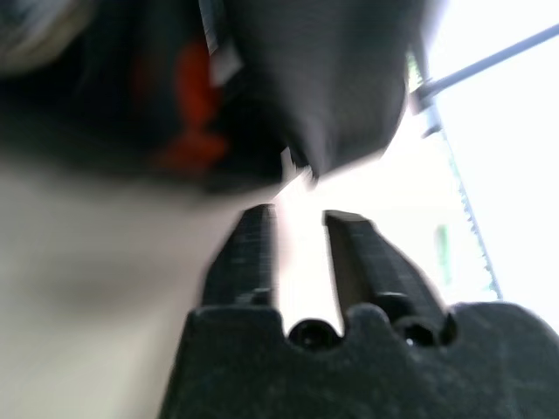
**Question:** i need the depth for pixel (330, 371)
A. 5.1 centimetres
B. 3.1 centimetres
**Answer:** A

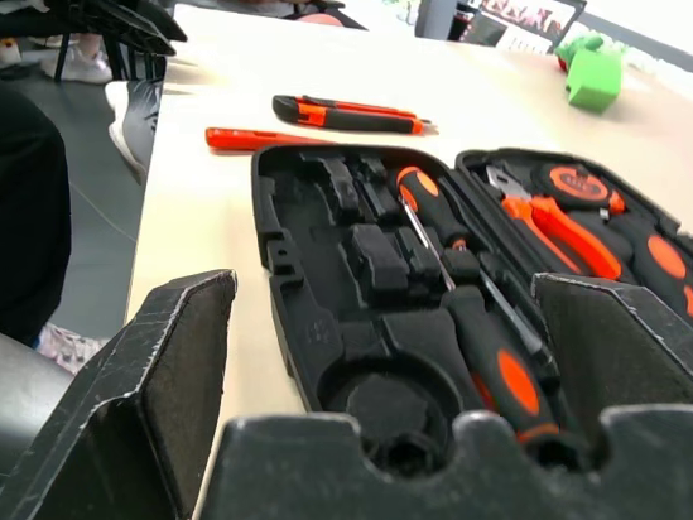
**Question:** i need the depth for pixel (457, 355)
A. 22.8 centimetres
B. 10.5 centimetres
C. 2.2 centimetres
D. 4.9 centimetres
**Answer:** A

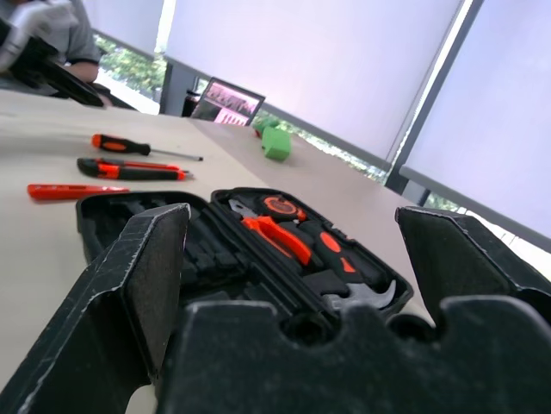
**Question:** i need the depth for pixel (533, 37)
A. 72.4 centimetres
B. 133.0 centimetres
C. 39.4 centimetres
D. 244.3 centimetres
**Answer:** A

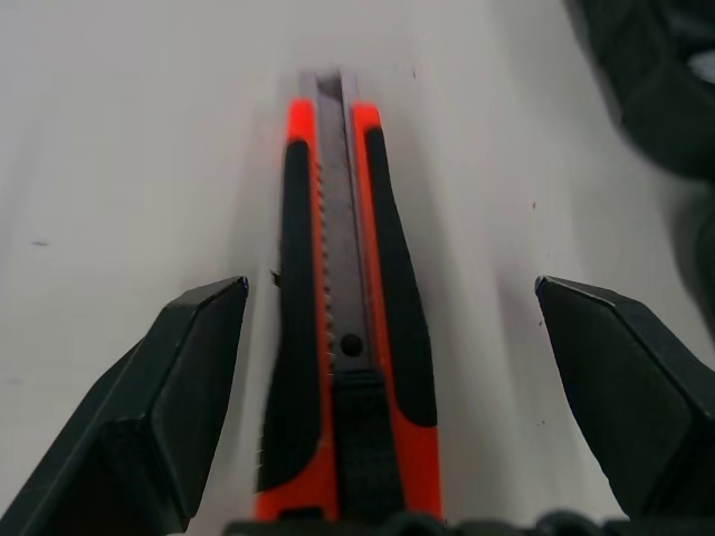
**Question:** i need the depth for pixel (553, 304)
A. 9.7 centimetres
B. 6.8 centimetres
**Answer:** A

